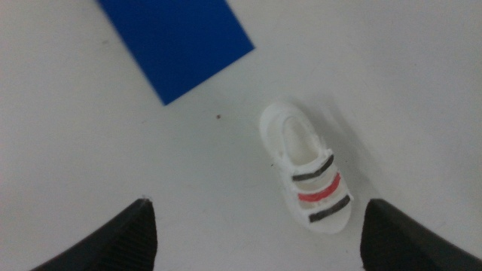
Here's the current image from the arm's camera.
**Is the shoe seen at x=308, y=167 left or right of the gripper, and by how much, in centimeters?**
5.0 centimeters to the right.

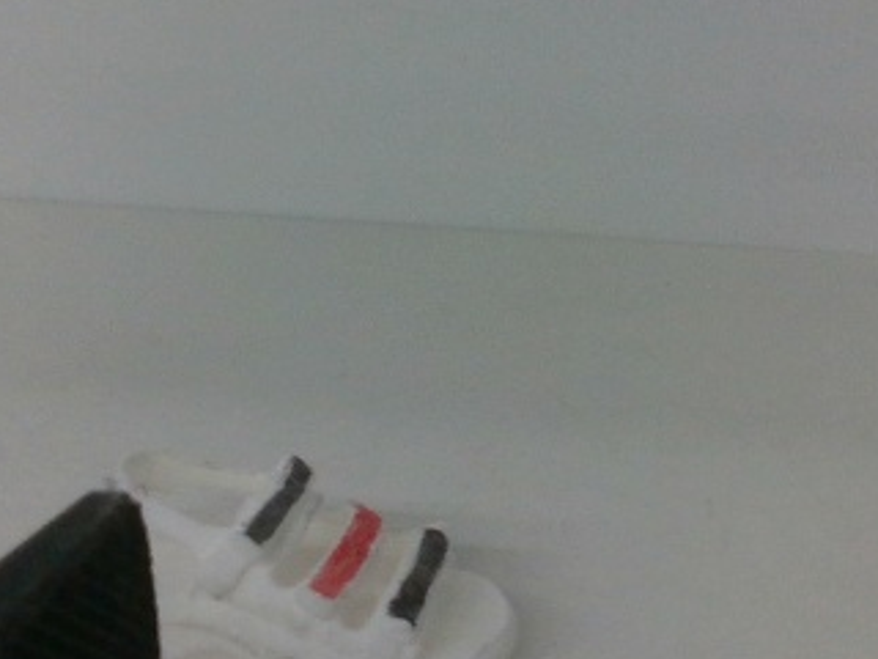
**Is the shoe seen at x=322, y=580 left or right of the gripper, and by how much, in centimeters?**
4.6 centimeters to the left.

